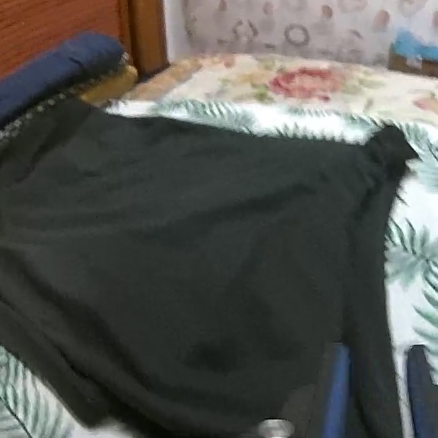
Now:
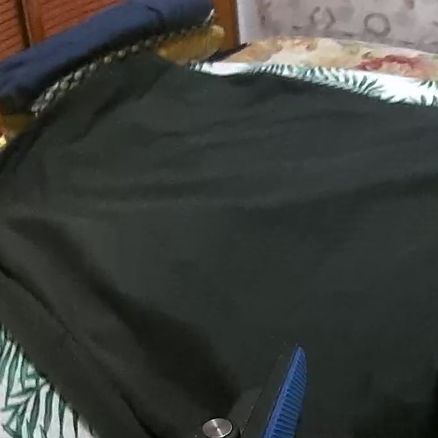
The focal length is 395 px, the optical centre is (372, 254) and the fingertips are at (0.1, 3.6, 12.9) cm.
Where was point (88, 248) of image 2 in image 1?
[35, 266]
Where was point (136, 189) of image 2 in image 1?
[66, 220]
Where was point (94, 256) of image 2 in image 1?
[39, 271]
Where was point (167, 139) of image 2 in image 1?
[88, 179]
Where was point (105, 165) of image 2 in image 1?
[43, 202]
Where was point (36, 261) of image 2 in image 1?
[0, 276]
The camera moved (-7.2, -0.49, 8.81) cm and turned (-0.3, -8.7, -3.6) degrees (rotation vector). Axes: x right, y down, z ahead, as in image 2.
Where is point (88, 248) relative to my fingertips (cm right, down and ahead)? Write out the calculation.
In image 1: (35, 266)
Lens distortion: too large to triangulate
Depth by eye: about 17.4 cm
Right of the camera: about -15.5 cm
Down from the camera: about -0.3 cm
From the fingertips = (right, down, depth) - fingertips = (-15.5, -0.3, 17.4) - (0.1, 3.6, 12.9) = (-15.6, -3.9, 4.5) cm
Would the fingertips close on that exact spot? no
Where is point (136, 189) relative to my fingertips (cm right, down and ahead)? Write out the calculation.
In image 1: (66, 220)
Lens distortion: too large to triangulate
Depth by eye: about 22.6 cm
Right of the camera: about -15.7 cm
Down from the camera: about -4.3 cm
From the fingertips = (right, down, depth) - fingertips = (-15.7, -4.3, 22.6) - (0.1, 3.6, 12.9) = (-15.8, -7.9, 9.7) cm
Would the fingertips close on that exact spot? no
